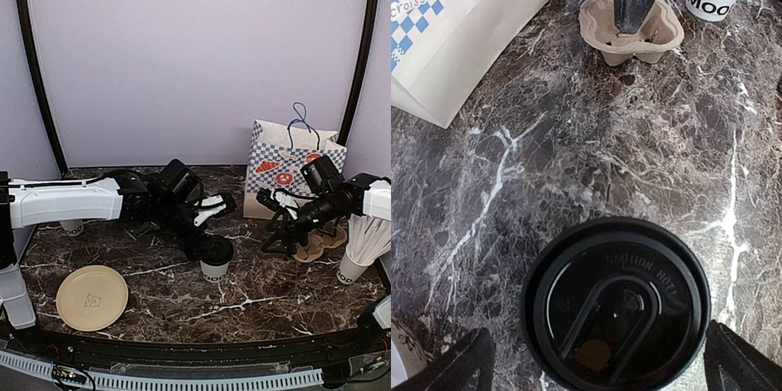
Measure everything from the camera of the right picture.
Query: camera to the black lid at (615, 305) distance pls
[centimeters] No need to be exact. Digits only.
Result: 11
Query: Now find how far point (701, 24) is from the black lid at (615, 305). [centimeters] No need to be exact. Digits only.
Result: 36
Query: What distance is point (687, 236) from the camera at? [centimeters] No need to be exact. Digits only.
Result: 23
